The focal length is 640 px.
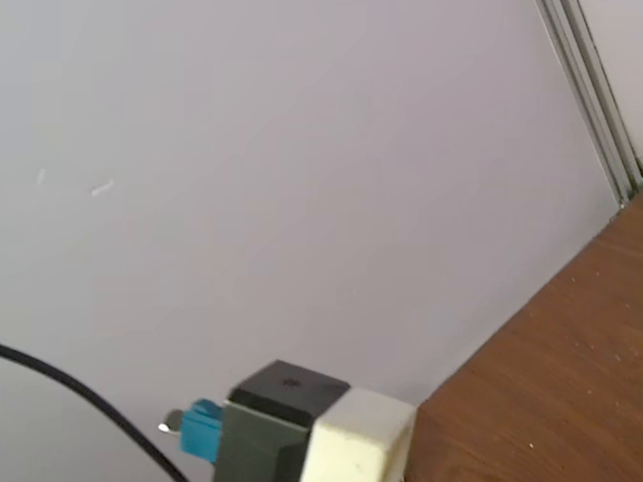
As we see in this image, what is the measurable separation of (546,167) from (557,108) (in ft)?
0.21

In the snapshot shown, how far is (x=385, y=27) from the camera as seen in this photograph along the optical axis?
65.1 cm

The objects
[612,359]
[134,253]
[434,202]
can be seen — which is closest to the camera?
[612,359]

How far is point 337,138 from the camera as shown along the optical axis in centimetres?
66.1

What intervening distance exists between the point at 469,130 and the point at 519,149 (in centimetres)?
6.9

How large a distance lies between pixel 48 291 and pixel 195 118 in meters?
0.19

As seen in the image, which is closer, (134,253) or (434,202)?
(134,253)

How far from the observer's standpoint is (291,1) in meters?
0.62

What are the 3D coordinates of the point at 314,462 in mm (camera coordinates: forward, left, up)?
(165, 1, -54)

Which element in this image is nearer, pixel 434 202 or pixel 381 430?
pixel 381 430

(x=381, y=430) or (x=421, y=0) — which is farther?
(x=421, y=0)

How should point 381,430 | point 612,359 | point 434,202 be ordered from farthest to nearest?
1. point 434,202
2. point 612,359
3. point 381,430

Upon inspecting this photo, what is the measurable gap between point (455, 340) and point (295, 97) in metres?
0.31

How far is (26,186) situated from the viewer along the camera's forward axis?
1.964 feet

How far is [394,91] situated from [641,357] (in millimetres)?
345

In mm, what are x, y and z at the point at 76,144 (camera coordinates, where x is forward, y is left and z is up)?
(602, 195, 70)

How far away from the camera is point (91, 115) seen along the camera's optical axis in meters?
0.60

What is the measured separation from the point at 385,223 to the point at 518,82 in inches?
8.18

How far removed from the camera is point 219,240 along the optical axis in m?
0.65

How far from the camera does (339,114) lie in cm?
65.5

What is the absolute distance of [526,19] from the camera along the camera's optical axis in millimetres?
690

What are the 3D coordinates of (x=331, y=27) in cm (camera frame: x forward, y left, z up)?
(63.8, -1.7, 18.3)

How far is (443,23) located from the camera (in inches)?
26.20
